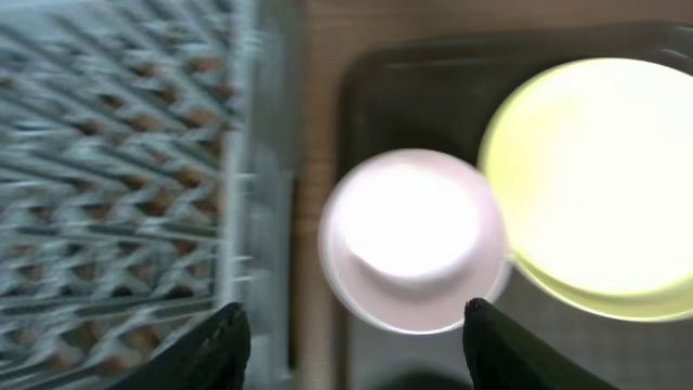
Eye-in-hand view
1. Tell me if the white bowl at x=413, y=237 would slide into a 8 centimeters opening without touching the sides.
no
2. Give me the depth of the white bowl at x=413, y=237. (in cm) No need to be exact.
around 26 centimeters
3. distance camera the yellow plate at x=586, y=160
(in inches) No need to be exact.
around 10 inches
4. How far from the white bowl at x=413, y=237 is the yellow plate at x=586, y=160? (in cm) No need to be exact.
around 14 centimeters
